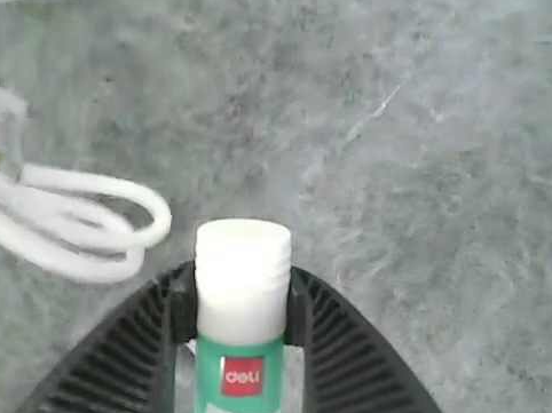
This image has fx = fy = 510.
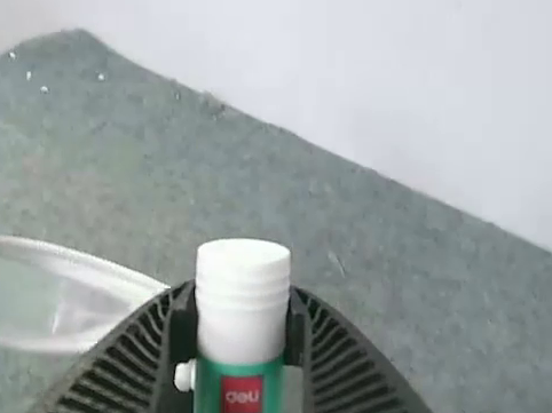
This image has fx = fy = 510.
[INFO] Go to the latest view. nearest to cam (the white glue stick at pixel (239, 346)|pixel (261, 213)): The white glue stick at pixel (239, 346)
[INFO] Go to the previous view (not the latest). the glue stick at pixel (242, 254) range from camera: 0.11 m
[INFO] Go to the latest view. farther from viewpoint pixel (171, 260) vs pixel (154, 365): Pixel (171, 260)
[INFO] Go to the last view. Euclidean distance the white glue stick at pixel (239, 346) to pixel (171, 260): 0.34 m
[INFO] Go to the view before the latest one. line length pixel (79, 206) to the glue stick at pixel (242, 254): 0.14 m
